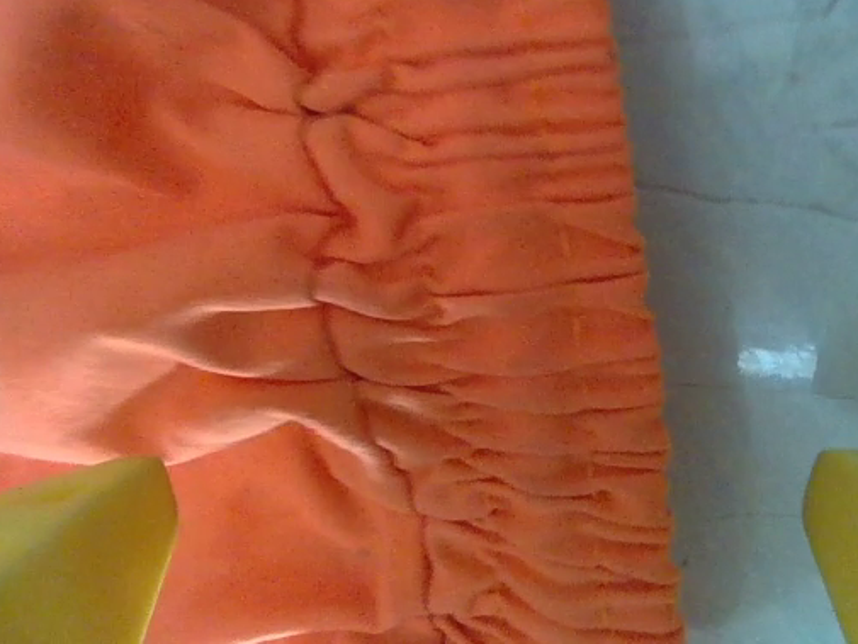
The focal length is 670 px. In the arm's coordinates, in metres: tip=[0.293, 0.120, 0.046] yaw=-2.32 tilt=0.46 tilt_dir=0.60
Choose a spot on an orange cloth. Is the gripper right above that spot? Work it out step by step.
Orange cloth: at (196, 169)
Spot straight below the gripper: (502, 466)
Gap right in the picture: about -0.046 m
Gap up in the picture: about 0.042 m
Picture right, in the arm's axes = (cos(yaw), sin(yaw)) = (cos(-2.32), sin(-2.32)) = (-0.681, -0.732)
Picture up, in the arm's axes = (-sin(yaw), cos(yaw)) = (0.732, -0.681)
Move = gap right * picture right + gap up * picture up = -0.046 * (-0.681, -0.732) + 0.042 * (0.732, -0.681) = (0.062, 0.005) m
Target = tip + move = (0.293, 0.120) + (0.062, 0.005) = (0.355, 0.125) m
Length of the move = sqrt(0.062^2 + 0.005^2) = 0.062 m
Lined up (within 0.02 m)? 0.062 >= 0.02, so no
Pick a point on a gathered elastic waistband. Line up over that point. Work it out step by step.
Gathered elastic waistband: at (502, 338)
Spot straight below the gripper: (502, 466)
Gap right in the picture: about -0.001 m
Gap up in the picture: about 0.020 m
Picture right, in the arm's axes = (cos(yaw), sin(yaw)) = (cos(-2.32), sin(-2.32)) = (-0.681, -0.732)
Picture up, in the arm's axes = (-sin(yaw), cos(yaw)) = (0.732, -0.681)
Move = gap right * picture right + gap up * picture up = -0.001 * (-0.681, -0.732) + 0.020 * (0.732, -0.681) = (0.015, -0.013) m
Target = tip + move = (0.293, 0.120) + (0.015, -0.013) = (0.308, 0.107) m
Length of the move = sqrt(0.015^2 + (-0.013)^2) = 0.01985 m
Lined up already (within 0.02 m)? 0.01985 < 0.02, so yes
